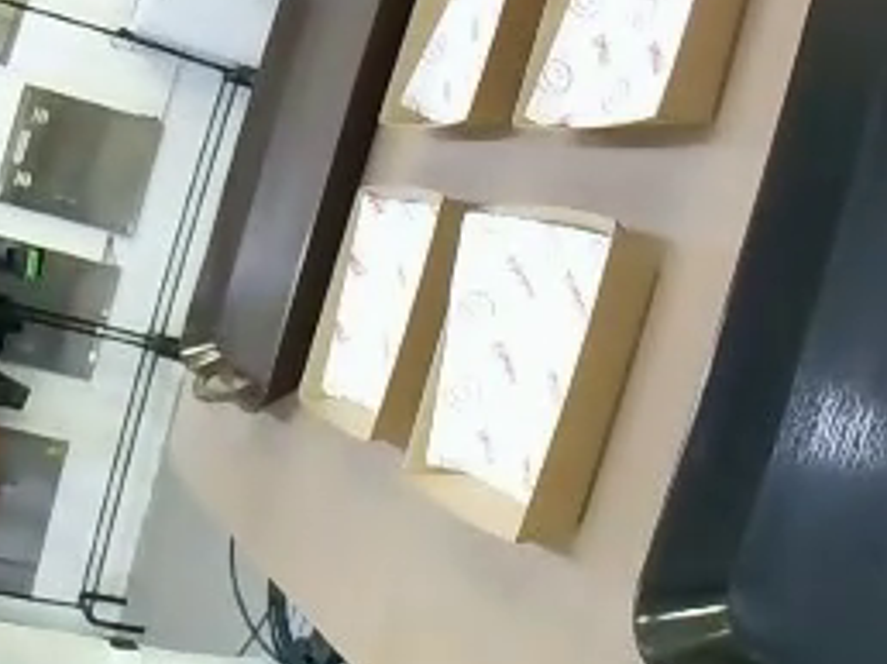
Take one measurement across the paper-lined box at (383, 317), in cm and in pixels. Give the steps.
True size ≈ 14.7 cm
Opposite edges: (350, 431), (420, 193)
Size in pixels = √((420 − 350)² + (431 − 193)²) = 248 px
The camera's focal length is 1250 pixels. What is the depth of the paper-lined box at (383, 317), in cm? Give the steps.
Depth = focal length × true size ÷ size in pixels = 1250 × 14.7 ÷ 248 = 74.1 cm
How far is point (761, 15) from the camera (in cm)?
48.8
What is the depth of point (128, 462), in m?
4.411
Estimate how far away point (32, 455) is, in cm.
428.1
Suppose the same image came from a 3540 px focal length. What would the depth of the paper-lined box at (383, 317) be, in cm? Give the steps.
Depth = focal length × true size ÷ size in pixels = 3540 × 14.7 ÷ 248 = 209.8 cm
